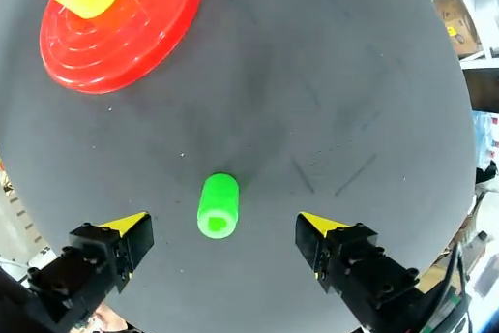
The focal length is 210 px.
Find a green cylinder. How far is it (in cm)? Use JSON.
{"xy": [217, 206], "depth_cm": 11.7}
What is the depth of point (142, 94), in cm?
15.1
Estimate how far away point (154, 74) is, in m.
0.148
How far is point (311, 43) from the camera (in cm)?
14.2
